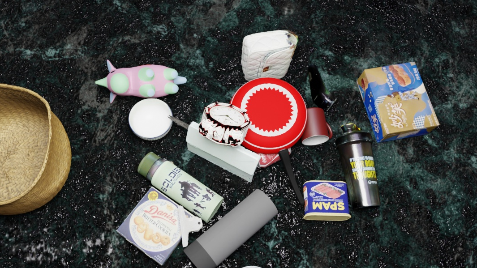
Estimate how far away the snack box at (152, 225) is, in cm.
103.8
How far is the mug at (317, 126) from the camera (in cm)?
113.4
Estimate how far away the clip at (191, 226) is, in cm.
100.1
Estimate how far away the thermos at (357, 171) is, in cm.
108.5
